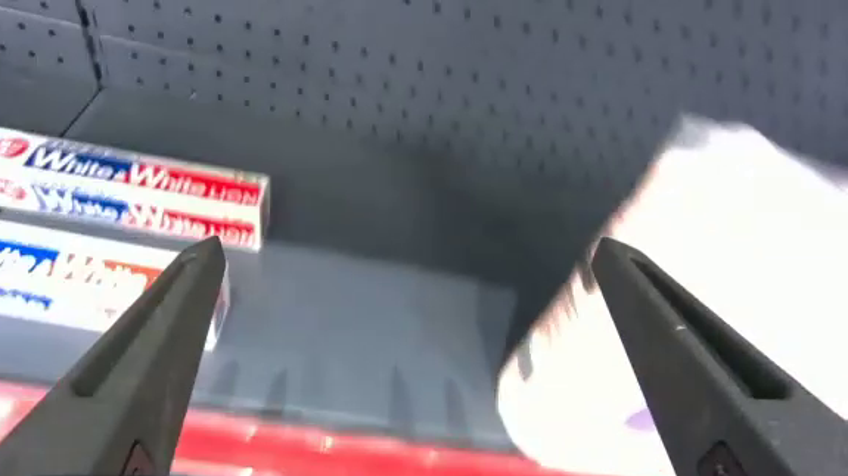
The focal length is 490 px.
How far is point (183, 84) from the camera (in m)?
0.48
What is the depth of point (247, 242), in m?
0.36
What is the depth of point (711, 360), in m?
0.08
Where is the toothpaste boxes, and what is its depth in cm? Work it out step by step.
Position in the image: (111, 186)
Endpoints: (89, 220), (102, 146)
Apparent size = sqrt((102 - 89)^2 + (220 - 146)^2) = 75 px
Real size: about 5.4 cm
Distance = focal length * real size / apparent size = 490 * 5.4 / 75 = 35.3 cm
